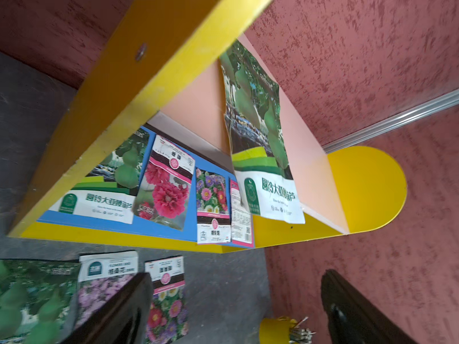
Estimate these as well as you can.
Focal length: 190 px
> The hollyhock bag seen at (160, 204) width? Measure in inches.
4.2 inches
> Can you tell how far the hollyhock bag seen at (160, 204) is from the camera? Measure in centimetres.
37.3 centimetres
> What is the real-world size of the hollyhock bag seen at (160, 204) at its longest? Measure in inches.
6.6 inches
